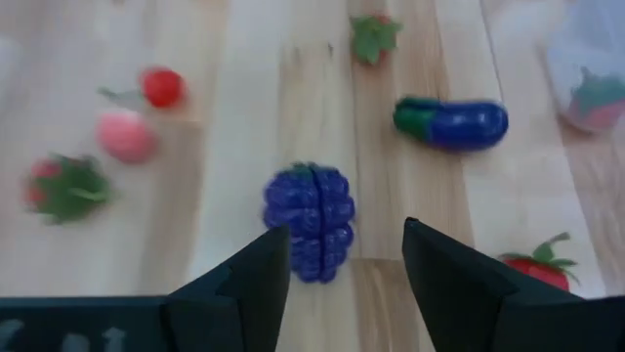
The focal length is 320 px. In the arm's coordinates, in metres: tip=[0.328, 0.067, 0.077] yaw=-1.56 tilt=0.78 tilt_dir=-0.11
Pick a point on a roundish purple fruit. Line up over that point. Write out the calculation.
Roundish purple fruit: at (309, 200)
Going straight down, the gripper lands at: (323, 261)
Error right in the image ≈ -0.010 m
Error up in the image ≈ 0.026 m
Image right, in the arm's axes = (cos(yaw), sin(yaw)) = (cos(-1.56), sin(-1.56)) = (0.011, -1.000)
Image up, in the arm's axes = (-sin(yaw), cos(yaw)) = (1.000, 0.011)
Move = error right × image right + error up × image up = -0.010 × (0.011, -1.000) + 0.026 × (1.000, 0.011) = (0.026, 0.010) m
New position = tip + move = (0.328, 0.067) + (0.026, 0.010) = (0.354, 0.077) m
Length of the move = √(0.026² + 0.010²) = 0.028 m
Lined up to begin with (within 0.02 m)? 0.028 ≥ 0.02, so no
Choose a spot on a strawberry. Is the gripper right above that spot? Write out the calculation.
Strawberry: at (545, 267)
Going straight down, the gripper lands at: (323, 261)
Error right in the image ≈ 0.125 m
Error up in the image ≈ -0.001 m
Image right, in the arm's axes = (cos(yaw), sin(yaw)) = (cos(-1.56), sin(-1.56)) = (0.011, -1.000)
Image up, in the arm's axes = (-sin(yaw), cos(yaw)) = (1.000, 0.011)
Move = error right × image right + error up × image up = 0.125 × (0.011, -1.000) + (-0.001) × (1.000, 0.011) = (0.000, -0.125) m
New position = tip + move = (0.328, 0.067) + (0.000, -0.125) = (0.328, -0.058) m
Length of the move = √(0.000² + (-0.125)²) = 0.125 m
Lined up (within 0.02 m)? 0.125 ≥ 0.02, so no
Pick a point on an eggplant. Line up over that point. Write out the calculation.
Eggplant: at (463, 126)
Going straight down, the gripper lands at: (323, 261)
Error right in the image ≈ 0.091 m
Error up in the image ≈ 0.086 m
Image right, in the arm's axes = (cos(yaw), sin(yaw)) = (cos(-1.56), sin(-1.56)) = (0.011, -1.000)
Image up, in the arm's axes = (-sin(yaw), cos(yaw)) = (1.000, 0.011)
Move = error right × image right + error up × image up = 0.091 × (0.011, -1.000) + 0.086 × (1.000, 0.011) = (0.087, -0.090) m
New position = tip + move = (0.328, 0.067) + (0.087, -0.090) = (0.415, -0.023) m
Length of the move = √(0.087² + (-0.090)²) = 0.125 m
Lined up to begin with (within 0.02 m)? 0.125 ≥ 0.02, so no
